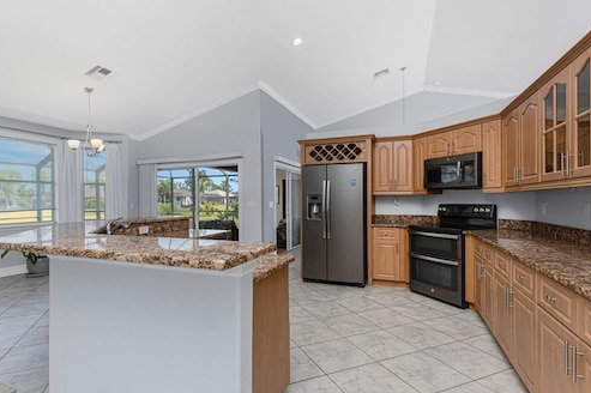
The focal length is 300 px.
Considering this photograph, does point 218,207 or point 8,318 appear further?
point 218,207

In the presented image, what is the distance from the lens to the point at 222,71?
4592 mm

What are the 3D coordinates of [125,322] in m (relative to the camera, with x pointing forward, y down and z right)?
(1.38, 0.60, -0.81)

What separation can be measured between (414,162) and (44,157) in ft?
21.0

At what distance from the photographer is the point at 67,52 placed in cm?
342

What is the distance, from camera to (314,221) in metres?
4.54

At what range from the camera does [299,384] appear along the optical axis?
2067mm

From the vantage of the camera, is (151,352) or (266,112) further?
(266,112)

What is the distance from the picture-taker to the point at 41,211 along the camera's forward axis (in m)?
5.33

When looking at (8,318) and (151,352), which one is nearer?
(151,352)

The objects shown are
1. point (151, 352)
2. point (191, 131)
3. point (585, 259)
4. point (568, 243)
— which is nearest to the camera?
point (151, 352)

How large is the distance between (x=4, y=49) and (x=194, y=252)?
4.00 m

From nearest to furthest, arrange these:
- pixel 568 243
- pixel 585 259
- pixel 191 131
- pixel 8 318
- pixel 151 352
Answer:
pixel 151 352, pixel 585 259, pixel 568 243, pixel 8 318, pixel 191 131

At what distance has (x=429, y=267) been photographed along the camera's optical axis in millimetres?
3891

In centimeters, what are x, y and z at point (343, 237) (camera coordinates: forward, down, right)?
(442, 60, 68)

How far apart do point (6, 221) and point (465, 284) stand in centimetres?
695

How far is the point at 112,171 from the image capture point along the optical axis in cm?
590

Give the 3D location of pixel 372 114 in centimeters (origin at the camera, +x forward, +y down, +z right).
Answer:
(736, -196, 180)

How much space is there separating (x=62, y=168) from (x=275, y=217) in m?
4.10

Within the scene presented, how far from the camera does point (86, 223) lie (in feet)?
9.60

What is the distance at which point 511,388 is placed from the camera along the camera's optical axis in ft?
6.79

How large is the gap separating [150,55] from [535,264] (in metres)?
4.45

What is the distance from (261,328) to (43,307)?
11.4 ft
